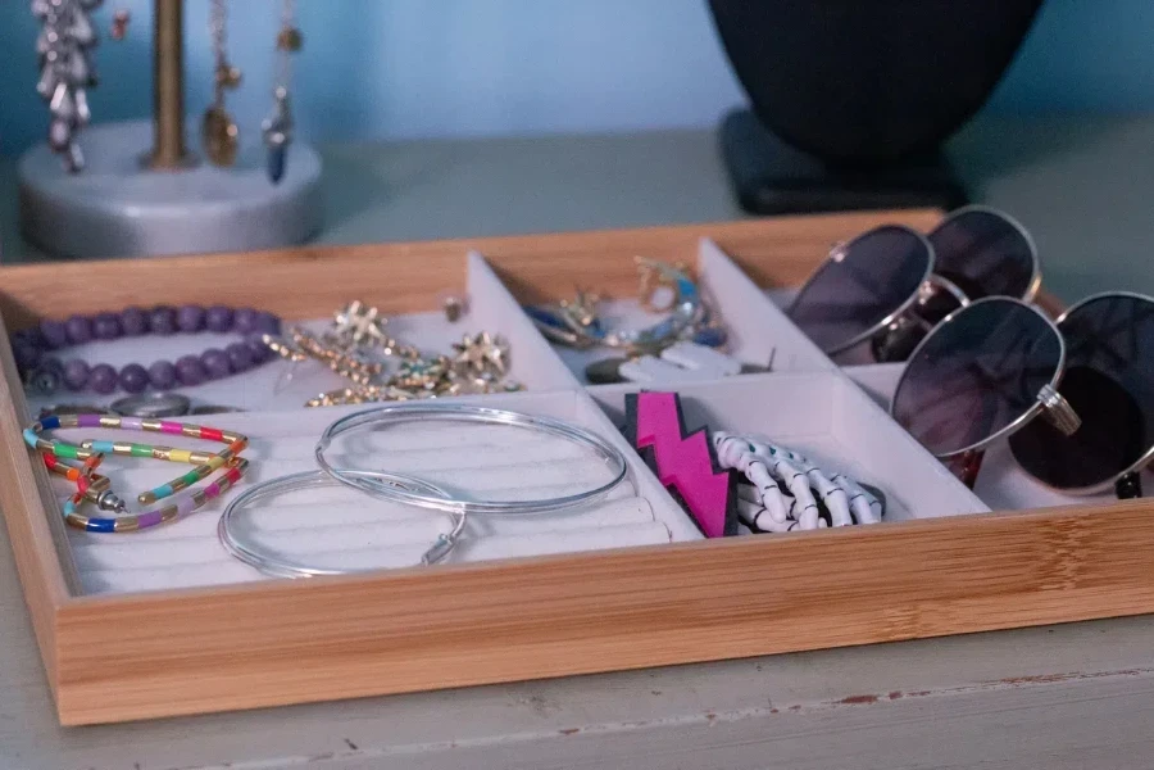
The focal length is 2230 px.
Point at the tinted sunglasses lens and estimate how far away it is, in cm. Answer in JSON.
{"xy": [976, 375], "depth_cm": 51.7}
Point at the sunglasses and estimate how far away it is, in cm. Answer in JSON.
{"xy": [913, 280], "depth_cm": 56.8}
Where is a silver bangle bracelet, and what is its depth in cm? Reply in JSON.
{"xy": [477, 416], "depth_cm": 50.0}
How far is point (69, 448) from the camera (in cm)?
47.2
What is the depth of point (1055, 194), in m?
0.719
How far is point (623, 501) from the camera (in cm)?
47.5
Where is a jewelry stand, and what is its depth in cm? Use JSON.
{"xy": [821, 181], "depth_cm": 67.5}
